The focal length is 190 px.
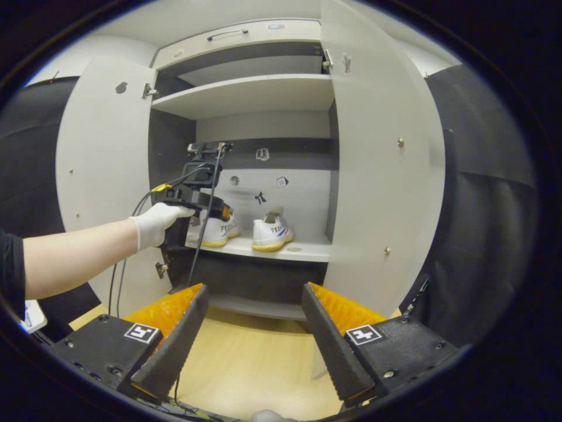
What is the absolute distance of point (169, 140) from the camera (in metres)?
0.47

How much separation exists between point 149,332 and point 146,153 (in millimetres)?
493

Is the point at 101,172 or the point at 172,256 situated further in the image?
the point at 172,256

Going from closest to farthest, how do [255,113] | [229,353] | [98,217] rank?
[98,217], [229,353], [255,113]

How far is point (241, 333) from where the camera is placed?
1.466 feet

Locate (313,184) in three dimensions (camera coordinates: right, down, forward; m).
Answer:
(0.110, -0.099, 0.619)

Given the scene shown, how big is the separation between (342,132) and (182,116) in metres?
0.53

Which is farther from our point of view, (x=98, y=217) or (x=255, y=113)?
(x=255, y=113)

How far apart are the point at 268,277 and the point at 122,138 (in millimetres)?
630

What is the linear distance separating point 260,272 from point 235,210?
0.887ft

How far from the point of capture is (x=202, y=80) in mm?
483

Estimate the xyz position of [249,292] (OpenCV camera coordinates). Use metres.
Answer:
(-0.086, 0.275, 0.502)

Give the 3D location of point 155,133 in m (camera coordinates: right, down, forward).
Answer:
(-0.342, -0.254, 0.398)

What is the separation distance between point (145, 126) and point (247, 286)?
60.9 cm

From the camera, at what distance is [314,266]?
66.7 cm

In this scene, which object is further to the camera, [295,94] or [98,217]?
[295,94]

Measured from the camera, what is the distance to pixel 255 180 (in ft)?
2.10

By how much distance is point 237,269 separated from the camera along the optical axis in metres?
0.62

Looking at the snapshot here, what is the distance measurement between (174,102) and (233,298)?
0.65m

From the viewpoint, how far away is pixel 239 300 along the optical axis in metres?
0.47

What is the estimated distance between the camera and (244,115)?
0.58 m

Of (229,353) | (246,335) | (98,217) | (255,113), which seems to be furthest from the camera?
(255,113)

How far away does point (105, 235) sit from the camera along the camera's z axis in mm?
169
